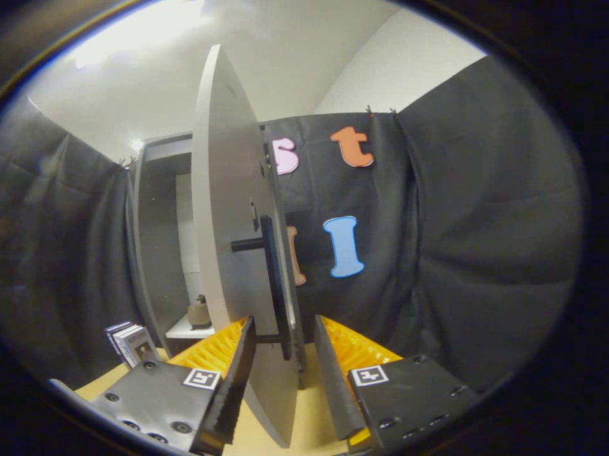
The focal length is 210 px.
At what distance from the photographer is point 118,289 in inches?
26.63

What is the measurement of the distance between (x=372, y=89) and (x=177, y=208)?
1438 mm

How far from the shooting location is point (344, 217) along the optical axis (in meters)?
0.892

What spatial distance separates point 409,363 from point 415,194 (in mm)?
993

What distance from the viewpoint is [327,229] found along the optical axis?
2.923 ft

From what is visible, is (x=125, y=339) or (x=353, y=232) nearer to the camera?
(x=125, y=339)

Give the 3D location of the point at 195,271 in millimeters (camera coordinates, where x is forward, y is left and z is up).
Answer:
(647, 381, -175)

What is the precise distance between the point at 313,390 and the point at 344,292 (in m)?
0.514

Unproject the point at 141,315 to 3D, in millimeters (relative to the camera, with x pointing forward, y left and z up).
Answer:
(754, 859, -535)

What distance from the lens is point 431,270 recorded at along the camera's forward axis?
0.811 m

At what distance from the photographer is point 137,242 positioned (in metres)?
0.364

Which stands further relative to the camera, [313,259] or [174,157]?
[313,259]

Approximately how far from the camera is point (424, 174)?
0.826 metres

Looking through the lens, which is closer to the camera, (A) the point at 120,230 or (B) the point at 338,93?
(A) the point at 120,230

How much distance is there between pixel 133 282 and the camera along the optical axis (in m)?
0.784

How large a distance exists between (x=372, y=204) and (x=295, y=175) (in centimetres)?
37.6

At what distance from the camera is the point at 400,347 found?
0.860 metres

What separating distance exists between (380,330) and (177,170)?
117.4 cm

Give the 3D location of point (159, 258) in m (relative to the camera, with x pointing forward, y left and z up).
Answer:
(0.463, 0.394, -0.094)

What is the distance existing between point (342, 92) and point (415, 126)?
0.988 metres

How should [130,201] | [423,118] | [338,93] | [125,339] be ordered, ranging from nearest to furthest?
1. [125,339]
2. [423,118]
3. [130,201]
4. [338,93]

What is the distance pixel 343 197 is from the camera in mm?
901

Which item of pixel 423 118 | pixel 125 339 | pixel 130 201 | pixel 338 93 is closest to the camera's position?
pixel 125 339
